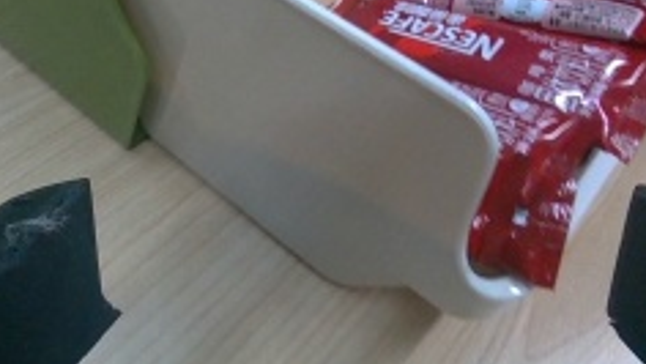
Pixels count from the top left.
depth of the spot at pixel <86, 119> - 237 mm
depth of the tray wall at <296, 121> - 144 mm
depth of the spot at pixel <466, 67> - 160 mm
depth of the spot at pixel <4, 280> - 68 mm
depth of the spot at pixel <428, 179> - 124 mm
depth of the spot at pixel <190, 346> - 190 mm
